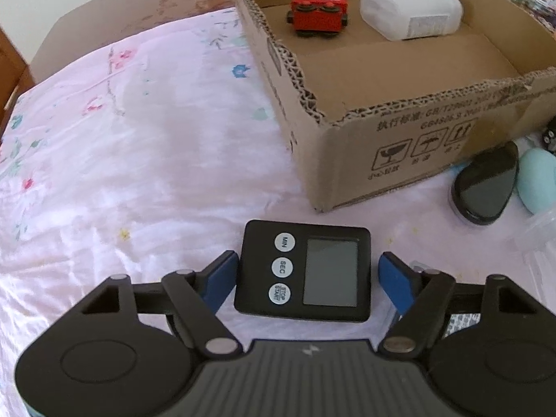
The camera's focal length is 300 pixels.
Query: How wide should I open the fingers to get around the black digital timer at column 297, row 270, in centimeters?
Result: Close to 6.1 cm.
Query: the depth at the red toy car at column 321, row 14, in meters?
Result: Estimated at 0.229 m.
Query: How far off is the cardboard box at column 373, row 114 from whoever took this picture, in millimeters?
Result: 111 mm from the camera.
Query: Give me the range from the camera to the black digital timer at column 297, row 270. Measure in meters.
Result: Its depth is about 0.134 m.
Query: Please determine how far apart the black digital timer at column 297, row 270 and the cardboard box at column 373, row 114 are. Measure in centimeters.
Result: Just about 7.5 cm.
